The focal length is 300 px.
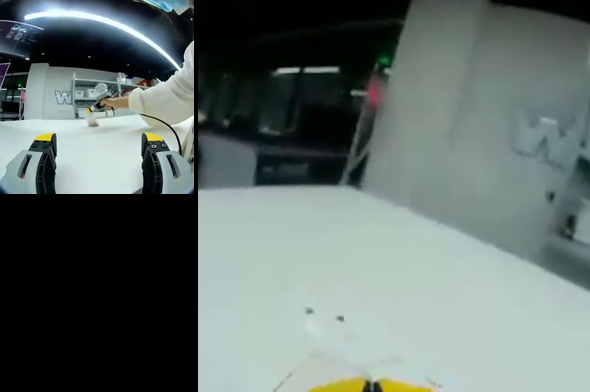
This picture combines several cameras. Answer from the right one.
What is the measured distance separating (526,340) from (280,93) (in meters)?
3.769

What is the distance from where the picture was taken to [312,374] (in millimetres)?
203

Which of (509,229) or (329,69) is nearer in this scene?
(509,229)

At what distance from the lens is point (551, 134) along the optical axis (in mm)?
2224

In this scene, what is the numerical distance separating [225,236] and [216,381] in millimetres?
274

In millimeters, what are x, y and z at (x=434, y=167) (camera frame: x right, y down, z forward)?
(352, -246, 2555)

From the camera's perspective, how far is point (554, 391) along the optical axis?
245mm

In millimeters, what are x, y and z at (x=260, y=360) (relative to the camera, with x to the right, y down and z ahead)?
(-108, 132, 198)

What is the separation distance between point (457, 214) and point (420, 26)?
181.6cm

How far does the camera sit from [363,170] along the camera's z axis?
110.73 inches

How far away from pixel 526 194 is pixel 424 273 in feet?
6.943

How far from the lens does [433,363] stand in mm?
259

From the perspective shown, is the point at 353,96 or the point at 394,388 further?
the point at 353,96

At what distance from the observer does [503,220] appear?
237.0 centimetres

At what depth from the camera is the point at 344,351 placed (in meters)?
0.243

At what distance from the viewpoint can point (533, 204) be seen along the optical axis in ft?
7.467

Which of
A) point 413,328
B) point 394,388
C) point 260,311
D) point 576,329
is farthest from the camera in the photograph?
point 576,329

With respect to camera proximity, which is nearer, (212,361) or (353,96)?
(212,361)

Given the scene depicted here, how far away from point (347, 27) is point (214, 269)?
3409 millimetres

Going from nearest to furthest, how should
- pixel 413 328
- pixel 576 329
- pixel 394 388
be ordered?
pixel 394 388 < pixel 413 328 < pixel 576 329

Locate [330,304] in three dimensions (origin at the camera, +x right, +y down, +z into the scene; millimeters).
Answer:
(-70, 121, 313)

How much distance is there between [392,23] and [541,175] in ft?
6.878

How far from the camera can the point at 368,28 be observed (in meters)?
2.912
